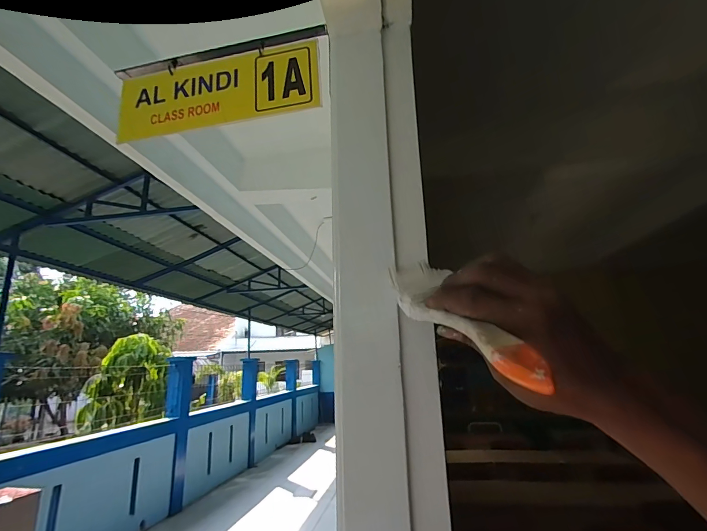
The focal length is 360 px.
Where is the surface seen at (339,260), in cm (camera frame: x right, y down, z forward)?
(-1.5, -0.5, 39.4)

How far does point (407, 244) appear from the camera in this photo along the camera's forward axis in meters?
0.394

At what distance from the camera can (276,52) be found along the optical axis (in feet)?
1.702

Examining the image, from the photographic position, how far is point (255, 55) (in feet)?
1.720

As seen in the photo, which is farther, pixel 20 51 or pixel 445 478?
pixel 20 51

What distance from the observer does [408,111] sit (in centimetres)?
43.3

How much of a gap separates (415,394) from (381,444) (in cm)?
5.5

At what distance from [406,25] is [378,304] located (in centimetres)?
36.6

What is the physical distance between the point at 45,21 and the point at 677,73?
2316mm

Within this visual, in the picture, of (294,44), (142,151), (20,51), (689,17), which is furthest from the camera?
(142,151)

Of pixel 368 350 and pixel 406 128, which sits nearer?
pixel 368 350

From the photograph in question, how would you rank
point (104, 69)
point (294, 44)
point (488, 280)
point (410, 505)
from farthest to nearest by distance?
point (104, 69), point (294, 44), point (410, 505), point (488, 280)

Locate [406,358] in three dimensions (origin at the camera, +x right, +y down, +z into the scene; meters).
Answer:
(0.053, 0.093, 0.364)

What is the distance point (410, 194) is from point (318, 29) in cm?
29.6

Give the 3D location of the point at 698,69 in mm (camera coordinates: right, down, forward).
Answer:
(391, -223, 414)

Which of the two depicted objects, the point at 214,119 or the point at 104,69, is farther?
the point at 104,69

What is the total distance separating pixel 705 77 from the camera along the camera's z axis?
413 millimetres

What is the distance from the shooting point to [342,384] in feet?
1.183

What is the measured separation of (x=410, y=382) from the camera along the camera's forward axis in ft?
1.175

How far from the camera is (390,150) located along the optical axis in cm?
42.6

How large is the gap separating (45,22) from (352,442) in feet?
7.465

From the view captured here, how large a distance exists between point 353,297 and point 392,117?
0.724ft

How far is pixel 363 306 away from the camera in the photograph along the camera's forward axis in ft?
1.236
